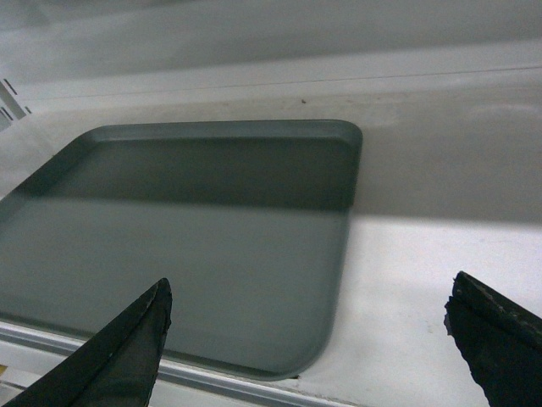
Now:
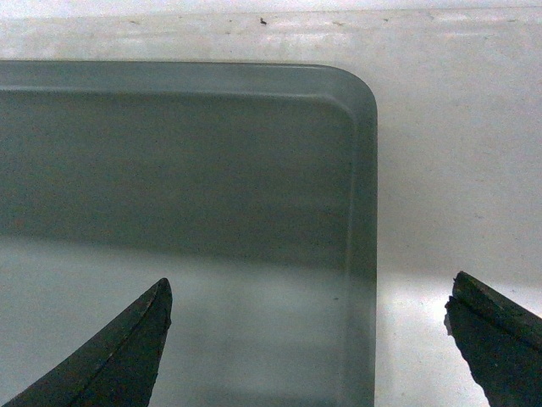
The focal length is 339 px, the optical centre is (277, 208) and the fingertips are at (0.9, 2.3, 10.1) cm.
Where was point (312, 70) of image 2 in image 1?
[330, 123]
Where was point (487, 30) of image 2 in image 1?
[439, 102]
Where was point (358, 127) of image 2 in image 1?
[352, 150]
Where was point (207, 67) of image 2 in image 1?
[270, 123]
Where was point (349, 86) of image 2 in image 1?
[349, 130]
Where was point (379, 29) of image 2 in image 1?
[373, 103]
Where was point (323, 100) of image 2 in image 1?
[334, 137]
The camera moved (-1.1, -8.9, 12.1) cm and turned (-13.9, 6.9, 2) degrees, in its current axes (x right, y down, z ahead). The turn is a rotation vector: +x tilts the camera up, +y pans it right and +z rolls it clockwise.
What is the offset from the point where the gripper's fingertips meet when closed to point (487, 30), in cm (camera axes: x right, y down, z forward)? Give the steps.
Same point in image 1: (439, 102)
Lens distortion: small
Without the rotation = (439, 102) rotated by (13.9, -6.9, -2) degrees = (401, 5)
Parallax in x = 401 − 487 = -86 px
Pixels from centre = 401 − 277 = 124 px
Depth = (focal length × move right − pixels from centre × move ahead) ÷ parallax = (339 × (-1.1) − 124 × 12.1) ÷ (-86) = (-372.9 − 1500.4) ÷ (-86) = -1873.3 ÷ (-86) = 21.8 cm
Right of the camera ≈ 13.7 cm
Down from the camera ≈ -11.6 cm
From the fingertips = (right, down, depth) − fingertips = (13.7, -11.6, 21.8) − (0.9, 2.3, 10.1) = (12.8, -13.9, 11.7) cm
Would the fingertips close on that exact spot? no
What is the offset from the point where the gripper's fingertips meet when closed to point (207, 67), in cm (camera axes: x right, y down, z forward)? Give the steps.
Same point in image 1: (270, 123)
Lens distortion: small
Without the rotation = (270, 123) rotated by (13.9, -6.9, -2) degrees = (221, 27)
Parallax in y = 27 − 67 = -40 px
Pixels from centre = 27 − 208 = -181 px
Depth = (focal length × move down − pixels from centre × move ahead) ÷ parallax = (339 × (-8.9) − (-181) × 12.1) ÷ (-40) = (-3017.1 − (-2190.1)) ÷ (-40) = -827 ÷ (-40) = 20.7 cm
Right of the camera = (x − centre x) × depth ÷ focal length = (207 − 277) × 20.7 ÷ 339 = -4.3 cm
Down from the camera = (y − centre y) × depth ÷ focal length = (67 − 208) × 20.7 ÷ 339 = -8.6 cm
From the fingertips = (right, down, depth) − fingertips = (-4.3, -8.6, 20.7) − (0.9, 2.3, 10.1) = (-5.2, -10.9, 10.6) cm
Would the fingertips close on that exact spot? no
